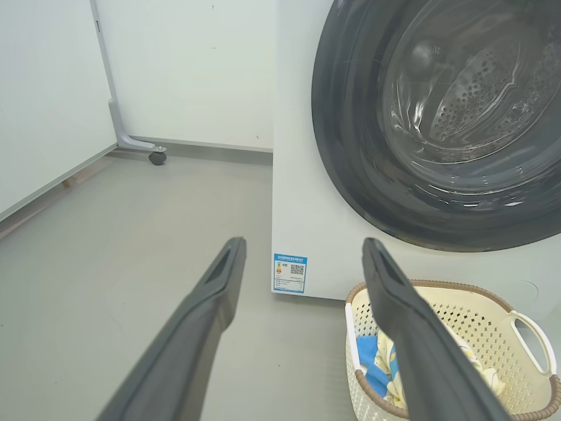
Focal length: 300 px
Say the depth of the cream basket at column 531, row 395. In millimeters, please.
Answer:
395 mm
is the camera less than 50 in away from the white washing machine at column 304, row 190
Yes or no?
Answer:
yes
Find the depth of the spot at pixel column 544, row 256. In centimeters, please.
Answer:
49.0 cm
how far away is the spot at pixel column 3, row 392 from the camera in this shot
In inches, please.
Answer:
19.6 in
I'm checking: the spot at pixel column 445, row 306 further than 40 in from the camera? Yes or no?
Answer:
no
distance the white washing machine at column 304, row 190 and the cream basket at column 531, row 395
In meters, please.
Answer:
0.438 m
